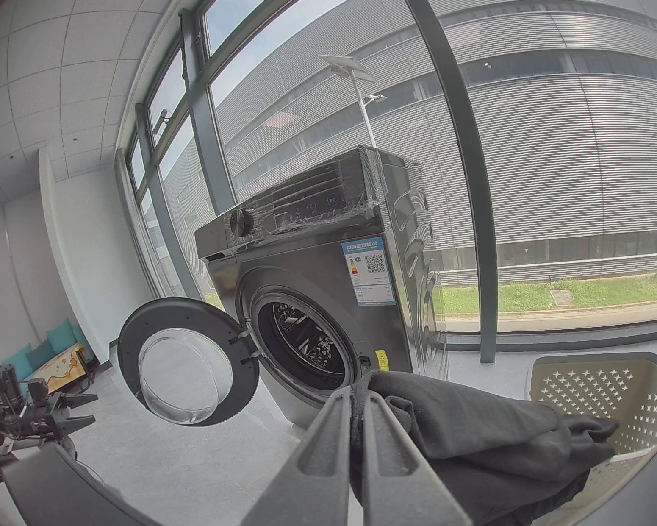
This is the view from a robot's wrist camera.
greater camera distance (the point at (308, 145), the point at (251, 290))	point at (308, 145)
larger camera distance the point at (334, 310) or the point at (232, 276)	point at (232, 276)
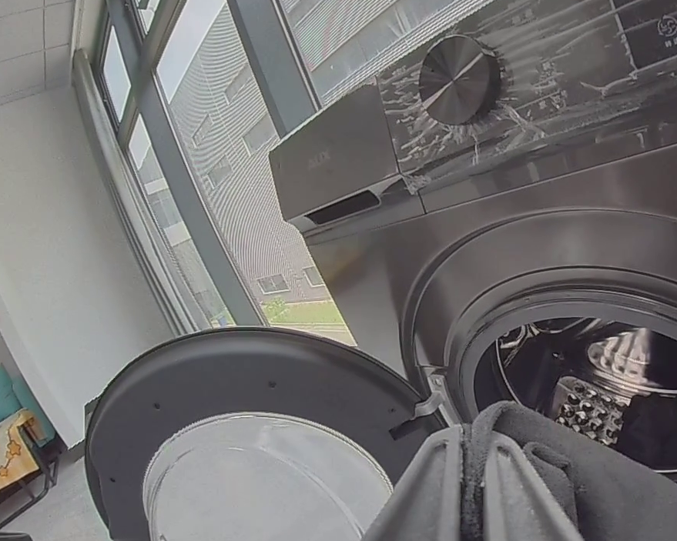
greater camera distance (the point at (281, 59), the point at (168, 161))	point at (168, 161)
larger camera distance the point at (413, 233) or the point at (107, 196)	point at (107, 196)
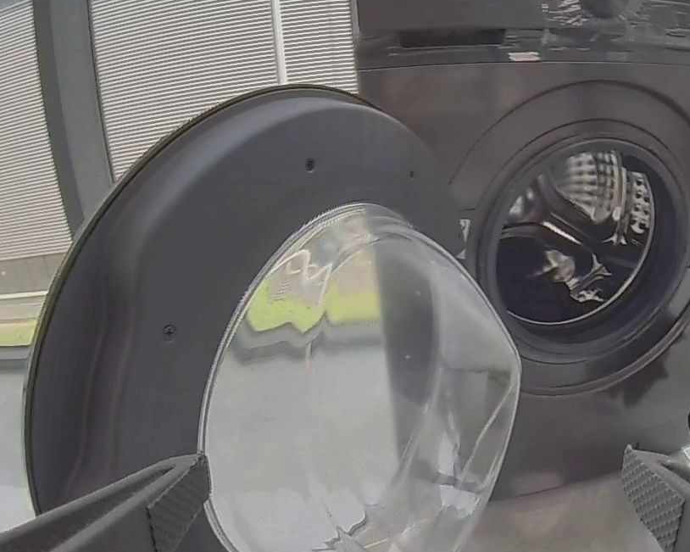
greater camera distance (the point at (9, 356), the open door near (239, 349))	point at (9, 356)
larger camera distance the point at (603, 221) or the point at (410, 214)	point at (603, 221)
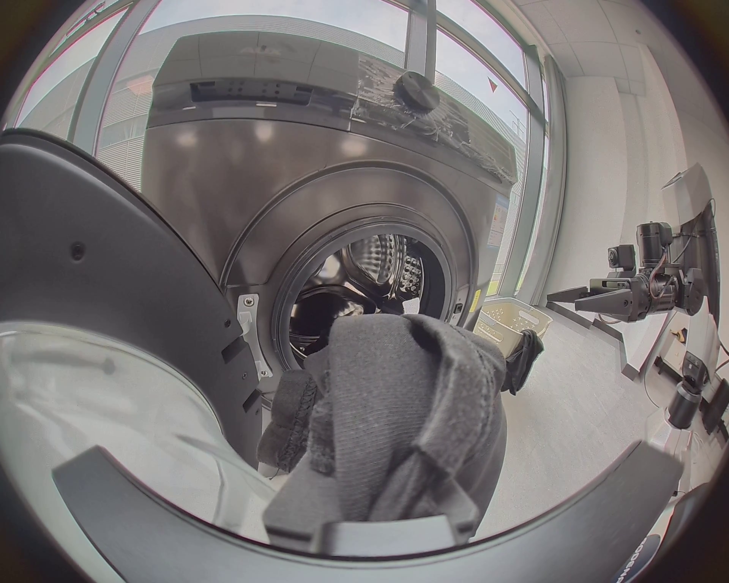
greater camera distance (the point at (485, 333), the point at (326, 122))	point at (485, 333)
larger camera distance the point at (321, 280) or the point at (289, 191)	point at (321, 280)
